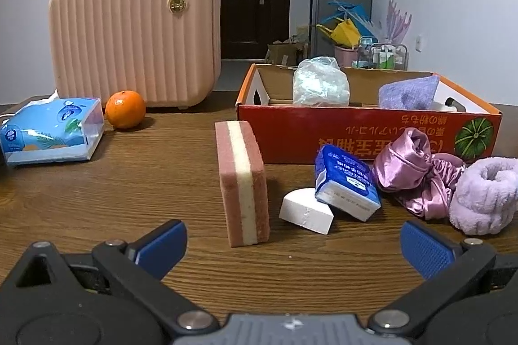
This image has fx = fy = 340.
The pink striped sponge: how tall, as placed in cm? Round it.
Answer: 7 cm
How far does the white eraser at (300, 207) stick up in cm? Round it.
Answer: 3 cm
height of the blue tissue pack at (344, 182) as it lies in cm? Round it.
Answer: 4 cm
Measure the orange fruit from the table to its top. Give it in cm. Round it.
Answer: 5 cm
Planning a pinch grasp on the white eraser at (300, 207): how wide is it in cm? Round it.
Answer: 4 cm
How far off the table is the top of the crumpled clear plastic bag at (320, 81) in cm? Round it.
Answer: 11 cm
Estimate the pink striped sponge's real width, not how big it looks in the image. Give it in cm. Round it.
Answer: 3 cm
